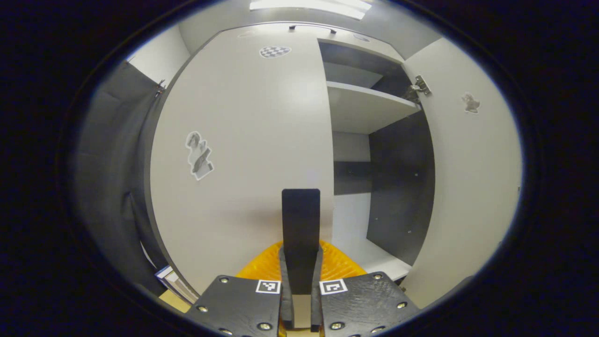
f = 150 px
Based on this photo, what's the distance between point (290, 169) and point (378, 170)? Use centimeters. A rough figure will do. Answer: 40 centimeters
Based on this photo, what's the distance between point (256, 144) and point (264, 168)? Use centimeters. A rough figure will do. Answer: 3 centimeters
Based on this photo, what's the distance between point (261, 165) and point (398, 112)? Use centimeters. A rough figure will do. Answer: 34 centimeters
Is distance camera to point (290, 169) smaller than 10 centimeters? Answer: no
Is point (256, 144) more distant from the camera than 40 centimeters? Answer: no
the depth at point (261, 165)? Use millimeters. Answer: 160 millimeters
